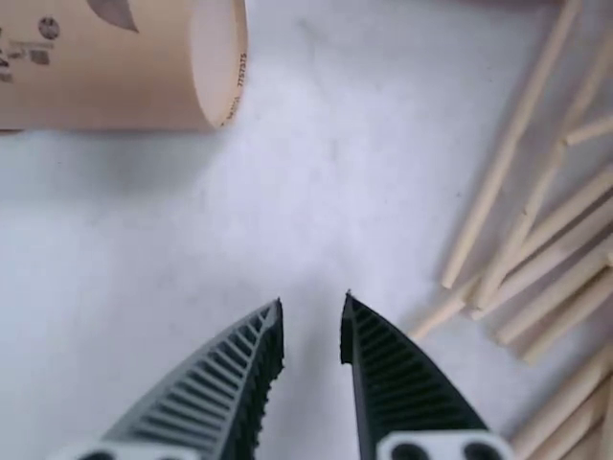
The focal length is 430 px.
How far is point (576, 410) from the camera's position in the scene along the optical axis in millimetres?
130

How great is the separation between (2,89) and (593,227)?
0.179 metres

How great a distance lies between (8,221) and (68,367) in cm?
7.0

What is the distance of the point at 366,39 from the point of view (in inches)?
6.52

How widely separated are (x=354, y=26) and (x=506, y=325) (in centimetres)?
12.1

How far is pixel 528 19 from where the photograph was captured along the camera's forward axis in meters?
0.149

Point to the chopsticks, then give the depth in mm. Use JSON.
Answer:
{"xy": [536, 249], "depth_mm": 139}

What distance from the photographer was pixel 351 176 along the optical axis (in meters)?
0.158

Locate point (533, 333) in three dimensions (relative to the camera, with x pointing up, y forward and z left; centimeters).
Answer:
(-3.3, 13.6, -7.1)

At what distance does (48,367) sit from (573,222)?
0.655 feet

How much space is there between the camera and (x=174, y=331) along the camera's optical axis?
16.3 cm

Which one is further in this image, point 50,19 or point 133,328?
point 133,328

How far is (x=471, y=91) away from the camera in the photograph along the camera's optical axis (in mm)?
153

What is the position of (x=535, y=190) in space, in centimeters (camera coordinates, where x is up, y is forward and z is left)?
(1.3, 14.0, -7.4)

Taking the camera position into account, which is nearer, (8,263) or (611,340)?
(611,340)

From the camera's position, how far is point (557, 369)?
0.134 metres

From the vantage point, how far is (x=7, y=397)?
6.89 inches

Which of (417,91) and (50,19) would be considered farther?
(417,91)
